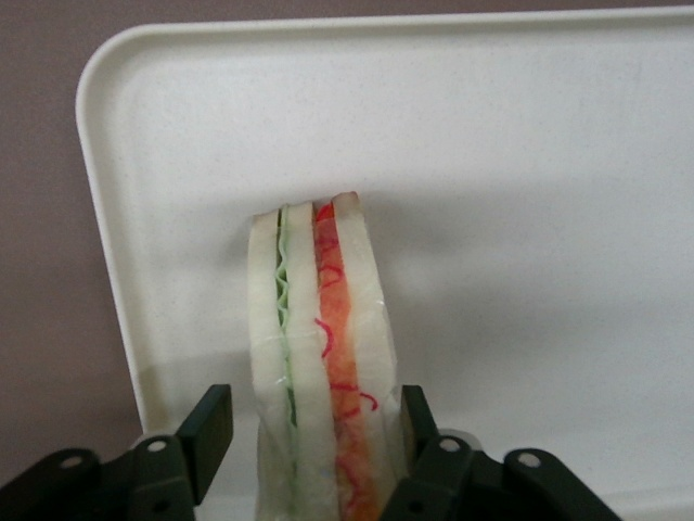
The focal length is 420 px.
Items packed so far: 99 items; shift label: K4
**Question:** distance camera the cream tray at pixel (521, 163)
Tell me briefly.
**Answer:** Looks like 18.9 centimetres.

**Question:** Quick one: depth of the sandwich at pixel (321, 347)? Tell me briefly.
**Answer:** Roughly 13.6 centimetres from the viewpoint.

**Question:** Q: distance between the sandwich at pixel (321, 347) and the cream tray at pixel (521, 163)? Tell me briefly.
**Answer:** Close to 12.5 centimetres.

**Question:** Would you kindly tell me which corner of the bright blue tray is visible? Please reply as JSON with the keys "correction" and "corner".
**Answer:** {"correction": "The tray is off-white, not bright blue.", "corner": "top left"}

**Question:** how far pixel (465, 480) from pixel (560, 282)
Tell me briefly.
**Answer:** Approximately 13.7 centimetres.

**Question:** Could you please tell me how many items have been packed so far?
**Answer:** 99 items

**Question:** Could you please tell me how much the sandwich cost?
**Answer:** Sorry, the photo can't show that.

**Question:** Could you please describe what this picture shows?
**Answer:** A sandwich with green and reddish fillings sits between two black gripper fingers, over a pale tray on a brownish surface.

